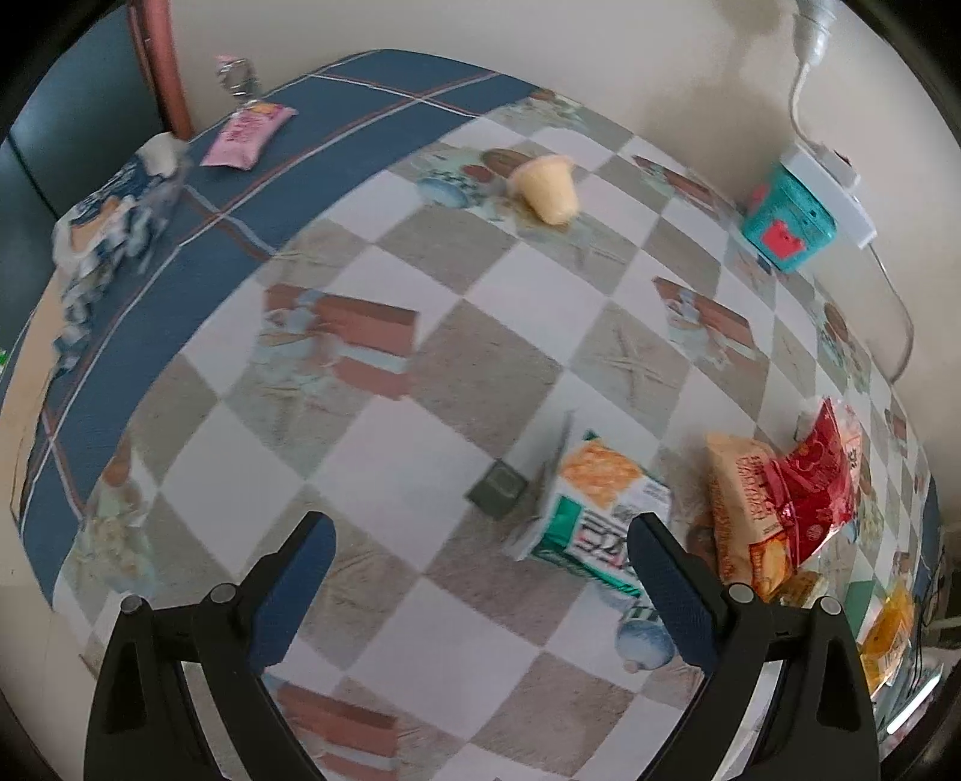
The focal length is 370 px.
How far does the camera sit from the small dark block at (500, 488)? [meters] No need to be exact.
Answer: I'd estimate 0.16 m.
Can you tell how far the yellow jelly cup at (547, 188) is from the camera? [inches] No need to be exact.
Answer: The yellow jelly cup at (547, 188) sits about 8 in away.
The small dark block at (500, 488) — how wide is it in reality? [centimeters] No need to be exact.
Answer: Just about 2 cm.
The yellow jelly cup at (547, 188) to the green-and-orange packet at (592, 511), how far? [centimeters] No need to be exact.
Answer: Estimated: 19 cm.
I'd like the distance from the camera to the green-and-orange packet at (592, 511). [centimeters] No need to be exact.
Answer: Estimated at 14 cm.
